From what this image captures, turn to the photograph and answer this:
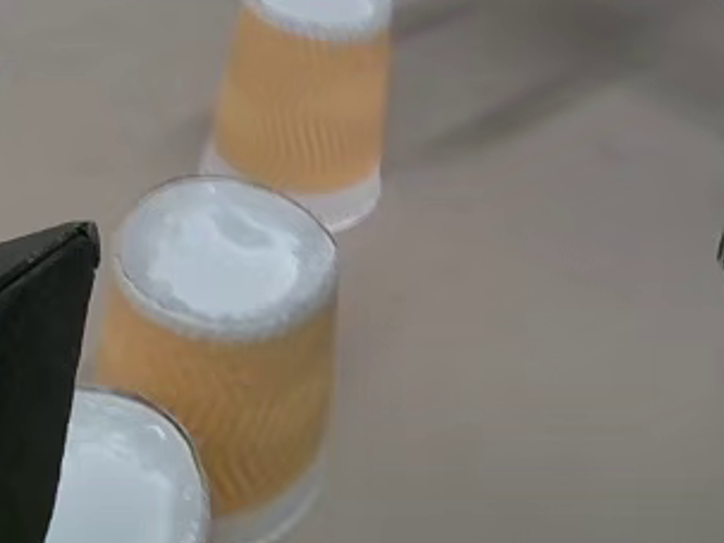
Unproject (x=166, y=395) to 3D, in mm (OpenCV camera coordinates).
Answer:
(-44, 28, 216)

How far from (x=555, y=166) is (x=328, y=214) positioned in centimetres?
11.4

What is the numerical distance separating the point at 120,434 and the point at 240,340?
0.122 ft

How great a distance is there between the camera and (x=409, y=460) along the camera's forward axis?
0.940 feet

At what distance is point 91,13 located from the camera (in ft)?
1.434

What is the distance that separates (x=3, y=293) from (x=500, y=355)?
10.18 inches

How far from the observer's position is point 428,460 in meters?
0.288

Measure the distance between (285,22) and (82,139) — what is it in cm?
11.2

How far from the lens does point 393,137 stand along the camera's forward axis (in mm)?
403

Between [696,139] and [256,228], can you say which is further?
[696,139]

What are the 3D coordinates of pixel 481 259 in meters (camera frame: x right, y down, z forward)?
(0.045, -0.005, 0.357)

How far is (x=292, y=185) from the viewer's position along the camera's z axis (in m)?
0.338

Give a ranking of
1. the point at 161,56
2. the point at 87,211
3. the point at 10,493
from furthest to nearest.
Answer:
the point at 161,56, the point at 87,211, the point at 10,493

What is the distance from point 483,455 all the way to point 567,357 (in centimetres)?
5.6

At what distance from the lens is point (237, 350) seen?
210 mm

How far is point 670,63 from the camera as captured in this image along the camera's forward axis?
48.7 cm

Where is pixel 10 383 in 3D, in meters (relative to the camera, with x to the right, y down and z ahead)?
(-0.028, 0.009, 0.076)

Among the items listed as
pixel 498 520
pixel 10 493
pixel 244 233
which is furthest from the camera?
pixel 498 520

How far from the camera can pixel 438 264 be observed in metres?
0.351

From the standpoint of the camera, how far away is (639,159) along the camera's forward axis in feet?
1.386

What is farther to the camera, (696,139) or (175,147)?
(696,139)

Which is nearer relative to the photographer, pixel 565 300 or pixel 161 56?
pixel 565 300

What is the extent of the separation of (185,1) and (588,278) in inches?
9.51
